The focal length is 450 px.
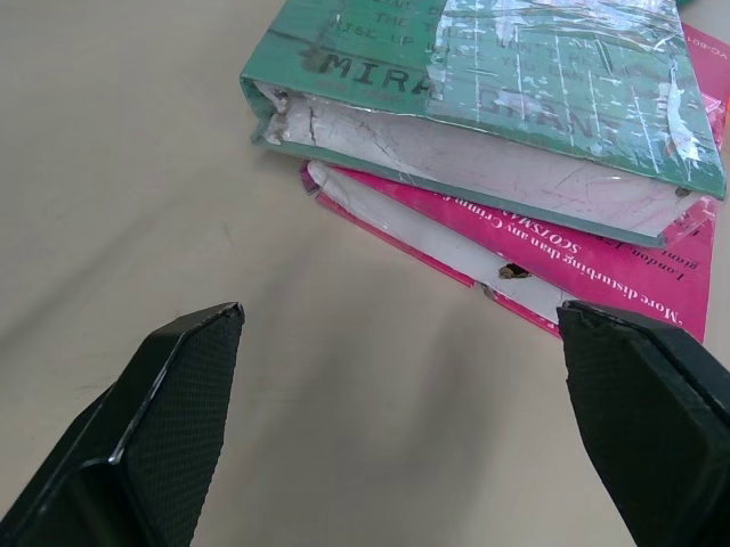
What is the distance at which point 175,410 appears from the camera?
0.220 feet

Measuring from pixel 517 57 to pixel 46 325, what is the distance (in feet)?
0.61

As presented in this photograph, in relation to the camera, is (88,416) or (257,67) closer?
(88,416)

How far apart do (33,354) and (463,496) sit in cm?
13.9

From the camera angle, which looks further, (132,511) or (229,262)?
(229,262)

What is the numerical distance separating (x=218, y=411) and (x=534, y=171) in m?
0.12

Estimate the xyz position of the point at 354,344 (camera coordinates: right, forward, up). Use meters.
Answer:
(-0.001, 0.158, -0.025)

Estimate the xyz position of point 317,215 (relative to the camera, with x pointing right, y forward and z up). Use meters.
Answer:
(-0.017, 0.184, 0.023)

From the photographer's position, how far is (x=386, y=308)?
0.17 m

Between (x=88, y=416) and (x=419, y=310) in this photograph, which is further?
(x=419, y=310)

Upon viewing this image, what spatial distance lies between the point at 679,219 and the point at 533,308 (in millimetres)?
66

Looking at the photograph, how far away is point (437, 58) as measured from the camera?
15.9 cm

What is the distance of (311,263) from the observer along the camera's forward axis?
172 mm

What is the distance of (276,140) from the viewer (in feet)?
0.54

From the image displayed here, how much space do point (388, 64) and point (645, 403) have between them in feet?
0.43

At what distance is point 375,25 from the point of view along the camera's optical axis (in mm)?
167

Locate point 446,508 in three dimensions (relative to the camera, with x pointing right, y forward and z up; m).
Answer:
(0.026, 0.132, -0.070)

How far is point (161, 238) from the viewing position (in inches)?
6.47

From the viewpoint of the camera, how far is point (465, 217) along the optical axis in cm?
16.6

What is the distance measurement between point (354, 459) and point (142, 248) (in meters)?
0.10

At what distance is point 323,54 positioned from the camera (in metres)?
0.16
